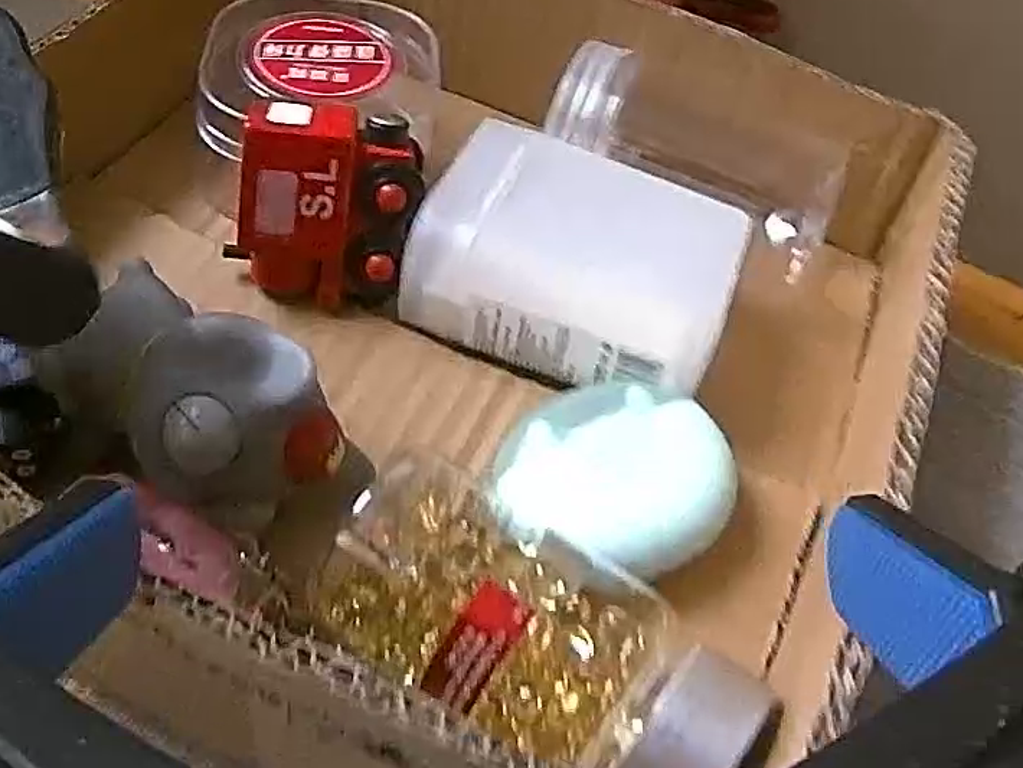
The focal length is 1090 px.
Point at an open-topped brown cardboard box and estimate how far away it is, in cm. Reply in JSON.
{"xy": [816, 389], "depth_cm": 30.7}
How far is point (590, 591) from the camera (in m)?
0.212
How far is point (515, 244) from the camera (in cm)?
28.1
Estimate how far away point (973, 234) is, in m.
1.123
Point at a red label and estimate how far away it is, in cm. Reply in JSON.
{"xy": [311, 56], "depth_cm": 32.4}
